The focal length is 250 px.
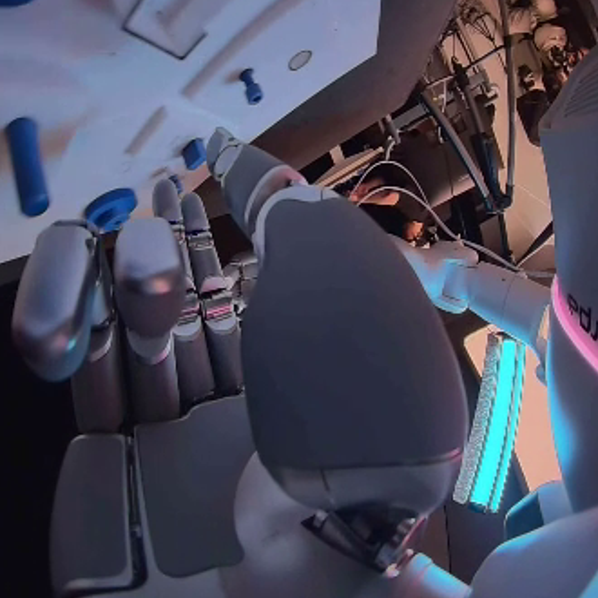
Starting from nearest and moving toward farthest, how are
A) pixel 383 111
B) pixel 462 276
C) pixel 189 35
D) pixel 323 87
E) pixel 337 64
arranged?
pixel 189 35
pixel 337 64
pixel 323 87
pixel 462 276
pixel 383 111

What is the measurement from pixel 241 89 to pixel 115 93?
0.332 ft

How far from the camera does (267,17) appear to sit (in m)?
0.105

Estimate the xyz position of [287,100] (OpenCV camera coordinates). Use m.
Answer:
(-0.008, -0.170, 0.226)

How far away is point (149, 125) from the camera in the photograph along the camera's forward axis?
0.139m

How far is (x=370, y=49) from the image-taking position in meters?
0.207

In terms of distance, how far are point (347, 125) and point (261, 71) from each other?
1.314 ft

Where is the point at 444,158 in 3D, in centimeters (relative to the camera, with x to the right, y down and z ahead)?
(93.5, -64.8, 128.1)

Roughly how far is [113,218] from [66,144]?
0.377ft

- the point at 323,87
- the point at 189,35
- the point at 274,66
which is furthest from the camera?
the point at 323,87

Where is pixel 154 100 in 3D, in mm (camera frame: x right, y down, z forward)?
(-94, -105, 120)

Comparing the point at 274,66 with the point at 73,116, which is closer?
the point at 73,116

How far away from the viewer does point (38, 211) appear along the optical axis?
62 millimetres

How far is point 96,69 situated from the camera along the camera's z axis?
7.0 cm

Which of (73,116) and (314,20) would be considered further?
(314,20)

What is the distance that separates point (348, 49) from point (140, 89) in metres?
0.198

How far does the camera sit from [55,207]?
137 mm

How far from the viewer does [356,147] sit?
151.8cm

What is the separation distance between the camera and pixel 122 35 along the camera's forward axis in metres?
0.064

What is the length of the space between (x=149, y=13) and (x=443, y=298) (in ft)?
1.773

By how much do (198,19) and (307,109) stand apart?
0.260m

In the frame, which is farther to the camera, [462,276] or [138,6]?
[462,276]

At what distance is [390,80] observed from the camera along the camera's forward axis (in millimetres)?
338
